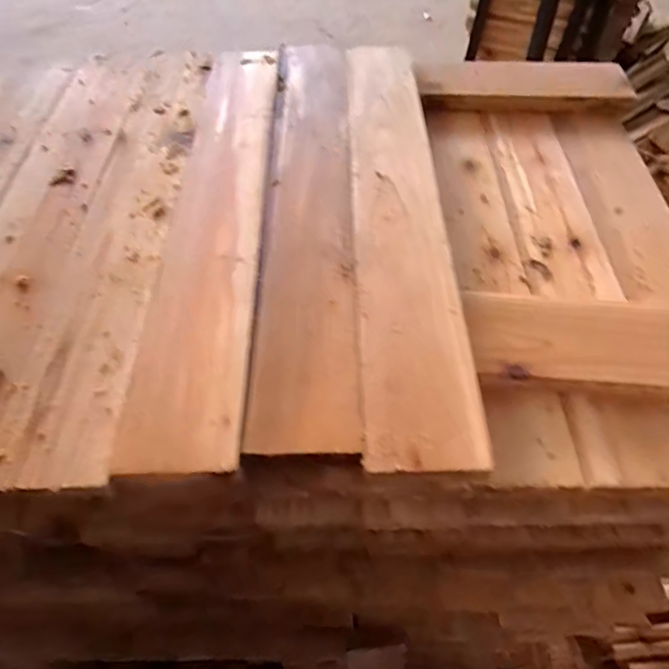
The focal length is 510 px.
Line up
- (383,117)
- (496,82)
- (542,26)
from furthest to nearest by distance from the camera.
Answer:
(542,26)
(496,82)
(383,117)

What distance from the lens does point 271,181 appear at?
16.86 inches

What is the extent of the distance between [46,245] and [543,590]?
0.53 m

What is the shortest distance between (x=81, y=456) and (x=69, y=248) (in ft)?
0.59

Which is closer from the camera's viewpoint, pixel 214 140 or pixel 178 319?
pixel 178 319

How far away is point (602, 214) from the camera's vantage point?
1.506ft

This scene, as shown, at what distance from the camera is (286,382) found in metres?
0.32

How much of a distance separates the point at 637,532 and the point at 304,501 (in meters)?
0.24

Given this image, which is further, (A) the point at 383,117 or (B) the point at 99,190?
(A) the point at 383,117

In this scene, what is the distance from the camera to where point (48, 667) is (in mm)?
996

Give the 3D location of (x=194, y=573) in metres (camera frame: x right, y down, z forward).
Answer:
(-0.123, 0.210, 0.451)

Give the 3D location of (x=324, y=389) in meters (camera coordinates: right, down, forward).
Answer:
(-0.006, 0.033, 0.312)

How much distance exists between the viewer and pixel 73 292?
0.37 metres

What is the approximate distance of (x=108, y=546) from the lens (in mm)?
395

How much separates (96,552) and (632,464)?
1.288ft

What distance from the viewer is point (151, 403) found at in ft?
1.03

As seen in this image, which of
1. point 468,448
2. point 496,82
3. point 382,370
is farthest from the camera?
point 496,82

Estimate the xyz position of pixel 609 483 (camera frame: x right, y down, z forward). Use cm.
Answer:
(16.9, 9.1, 31.6)

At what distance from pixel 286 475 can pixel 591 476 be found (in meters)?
0.19

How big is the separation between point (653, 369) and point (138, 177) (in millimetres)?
421

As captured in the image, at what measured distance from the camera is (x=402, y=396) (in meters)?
0.31

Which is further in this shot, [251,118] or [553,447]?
[251,118]

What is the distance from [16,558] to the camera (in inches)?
16.88
